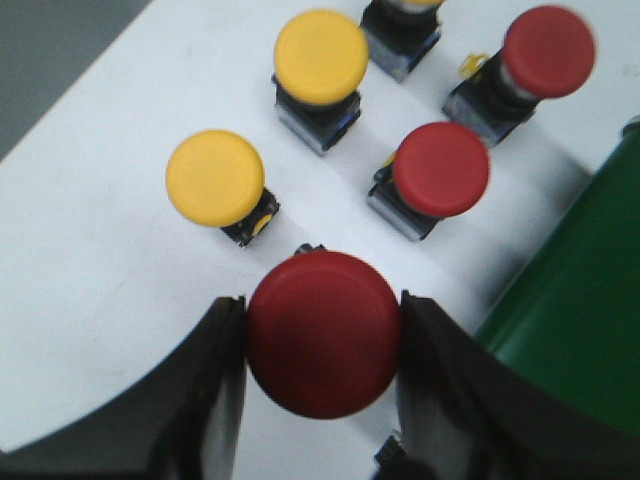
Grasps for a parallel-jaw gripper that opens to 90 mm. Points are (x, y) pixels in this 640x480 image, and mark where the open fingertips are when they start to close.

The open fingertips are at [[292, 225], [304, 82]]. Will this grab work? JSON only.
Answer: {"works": false, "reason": "slips"}

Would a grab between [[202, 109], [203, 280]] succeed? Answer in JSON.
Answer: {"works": true}

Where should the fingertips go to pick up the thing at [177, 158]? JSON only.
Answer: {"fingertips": [[171, 235], [280, 150]]}

